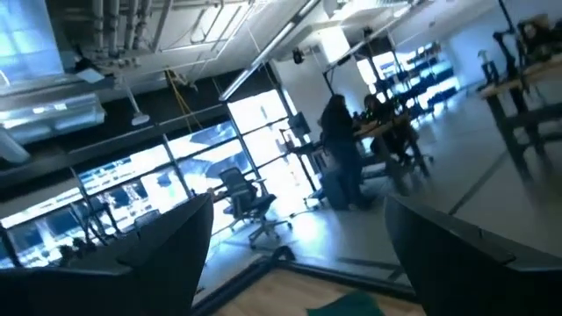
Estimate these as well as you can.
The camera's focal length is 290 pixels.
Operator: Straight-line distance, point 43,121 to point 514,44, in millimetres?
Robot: 4943
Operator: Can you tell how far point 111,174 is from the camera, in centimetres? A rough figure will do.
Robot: 403
